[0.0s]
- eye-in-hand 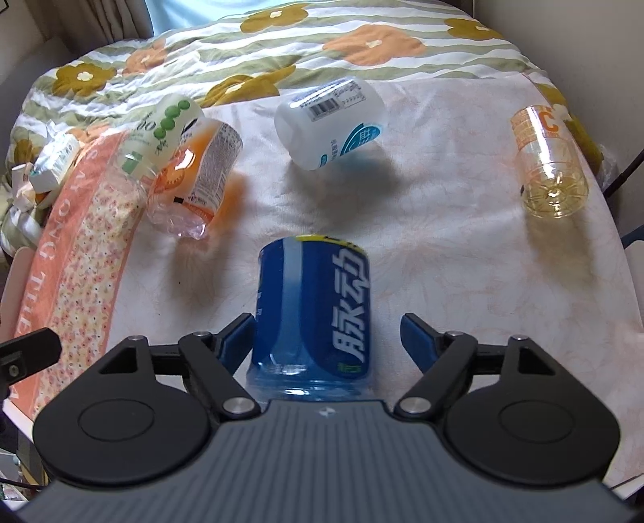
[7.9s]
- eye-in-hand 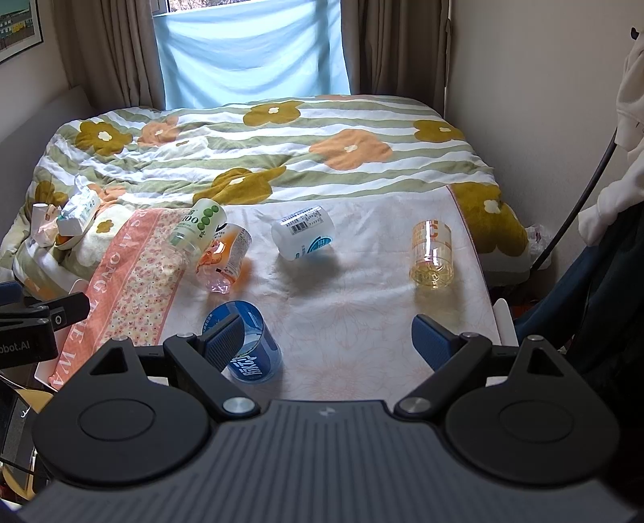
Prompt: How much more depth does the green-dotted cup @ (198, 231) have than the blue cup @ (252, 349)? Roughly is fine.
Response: Roughly 0.15 metres farther from the camera.

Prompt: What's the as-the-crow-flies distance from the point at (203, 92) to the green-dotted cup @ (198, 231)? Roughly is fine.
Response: Approximately 1.55 metres.

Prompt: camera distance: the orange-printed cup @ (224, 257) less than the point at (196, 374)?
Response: no

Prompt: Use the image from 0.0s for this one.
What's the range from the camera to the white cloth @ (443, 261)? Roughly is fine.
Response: Close to 0.20 metres.

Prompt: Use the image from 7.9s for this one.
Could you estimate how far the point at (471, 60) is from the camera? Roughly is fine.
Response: That's 1.05 metres.

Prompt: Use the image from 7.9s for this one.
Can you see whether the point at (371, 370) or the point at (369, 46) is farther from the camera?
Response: the point at (369, 46)

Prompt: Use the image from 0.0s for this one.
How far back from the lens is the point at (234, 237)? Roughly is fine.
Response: Maybe 0.23 metres.

